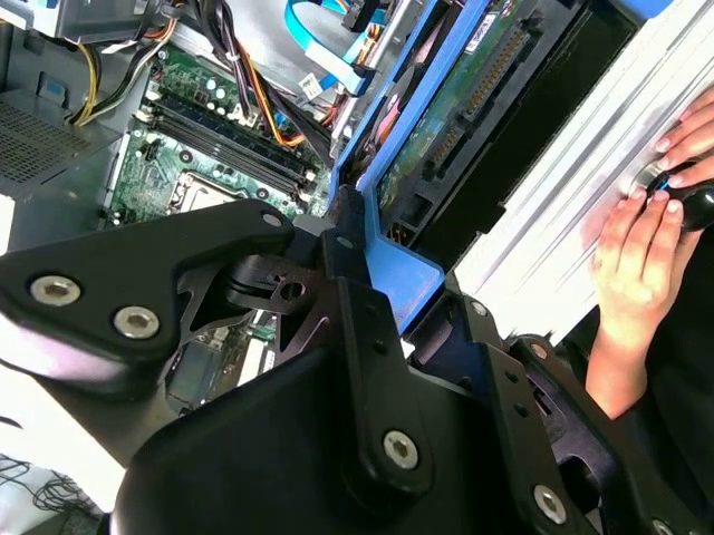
[request] If I'm looking through this camera, how far away is the blue carrier at 393,274? Say it as you would aloud.
[reply] thirteen centimetres
[request] Looking at this photo, what's the depth of pixel 521,143? Say it as you would aloud.
[reply] twelve centimetres
[request] What's the range from the camera to pixel 549,202? Say it as you would aloud.
[reply] forty-five centimetres
[request] What's the depth of pixel 256,254 in this frame? Say it as you would aloud.
[reply] ten centimetres
[request] Compared to pixel 302,445, how much farther from the lens is pixel 658,314? Say it as you would aloud.
[reply] thirty-eight centimetres
